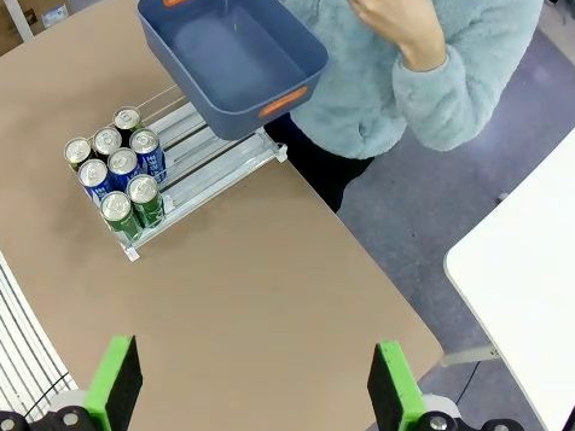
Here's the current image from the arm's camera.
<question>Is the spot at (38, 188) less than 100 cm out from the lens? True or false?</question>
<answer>True.</answer>
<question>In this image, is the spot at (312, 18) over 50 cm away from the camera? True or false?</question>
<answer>True.</answer>
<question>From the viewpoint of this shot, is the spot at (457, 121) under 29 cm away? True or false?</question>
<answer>False.</answer>
